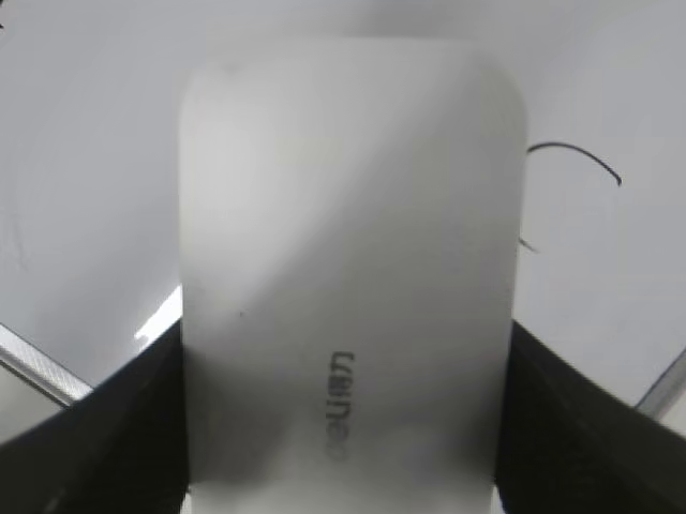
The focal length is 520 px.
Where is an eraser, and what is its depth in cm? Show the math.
Location: (354, 193)
Edges: (181, 276), (515, 276)
Size in pixels = 515 - 181 = 334 px
Physical size ≈ 5.9 cm
Distance from the camera = focal length * physical size / size in pixels = 520 * 5.9 / 334 = 9.2 cm
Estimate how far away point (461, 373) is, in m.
0.095
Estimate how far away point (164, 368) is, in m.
0.091
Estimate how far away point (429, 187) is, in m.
0.089
